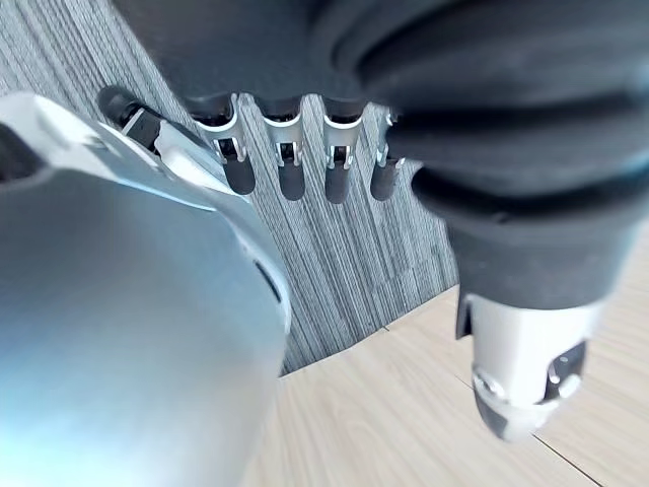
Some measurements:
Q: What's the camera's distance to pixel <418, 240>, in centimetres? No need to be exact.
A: 80
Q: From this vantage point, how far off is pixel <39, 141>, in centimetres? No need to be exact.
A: 11
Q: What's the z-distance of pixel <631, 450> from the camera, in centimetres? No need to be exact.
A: 38
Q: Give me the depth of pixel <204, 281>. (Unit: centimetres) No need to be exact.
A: 12
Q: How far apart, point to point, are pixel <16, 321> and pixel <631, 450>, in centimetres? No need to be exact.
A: 59
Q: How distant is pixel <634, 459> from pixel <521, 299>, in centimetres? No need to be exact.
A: 51
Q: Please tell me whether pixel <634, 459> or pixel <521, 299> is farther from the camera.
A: pixel <634, 459>
